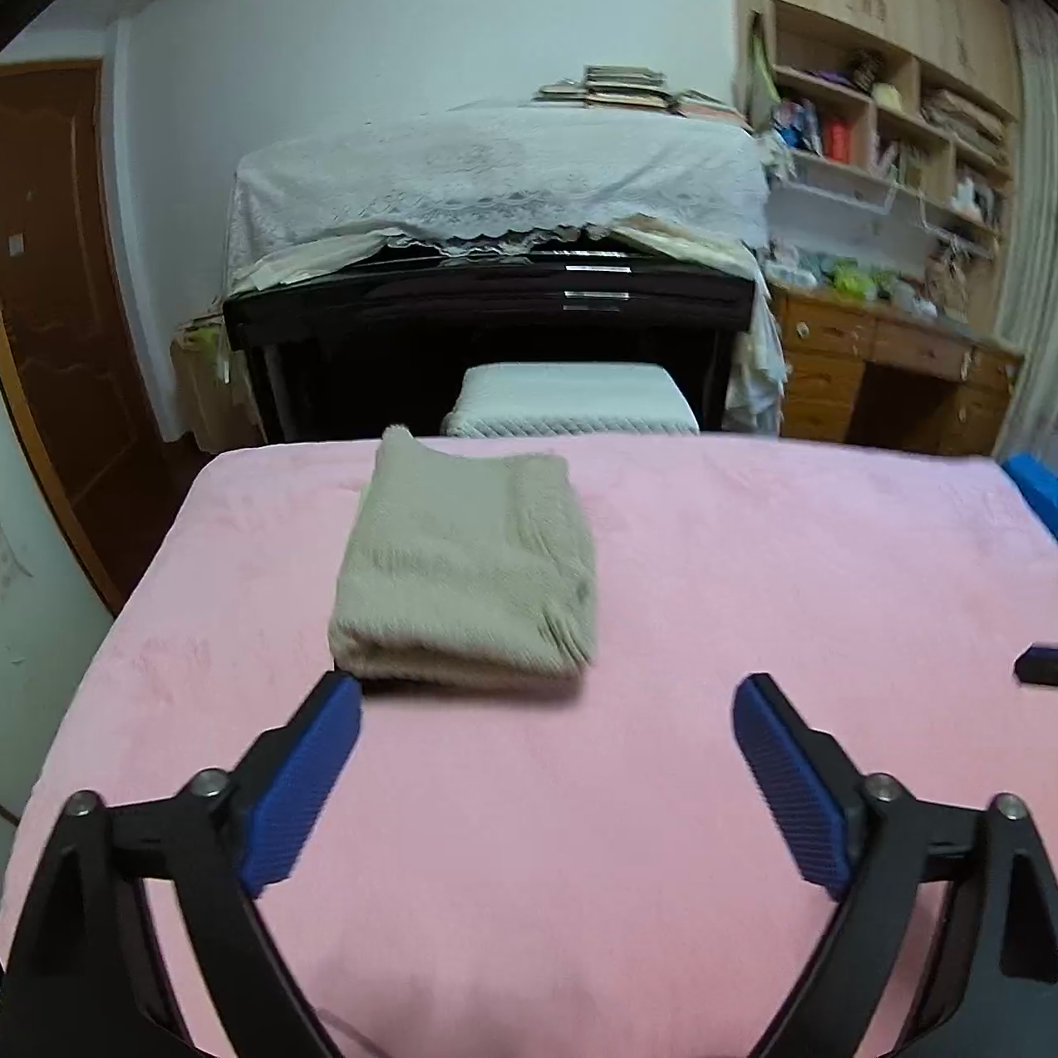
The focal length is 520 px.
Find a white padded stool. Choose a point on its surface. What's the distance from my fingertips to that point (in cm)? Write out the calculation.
Where the fingertips would meet: pixel (540, 677), depth ≈ 13.1 cm
White padded stool: pixel (568, 401), depth ≈ 116.5 cm
Ahead = object depth − fingertip depth = 116.5 − 13.1 = 103.4 cm
Right of the fingertips ≈ 6.2 cm
Down from the fingertips ≈ -36.3 cm
Distance = √(ahead² + right² + down²) = √(103.4² + 6.2² + (-36.3)²) = 109.8 cm
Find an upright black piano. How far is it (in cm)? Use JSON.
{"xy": [489, 309], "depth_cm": 128.3}
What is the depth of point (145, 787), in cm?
38.1
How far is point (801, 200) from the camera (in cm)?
141.6
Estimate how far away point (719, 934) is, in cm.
30.3
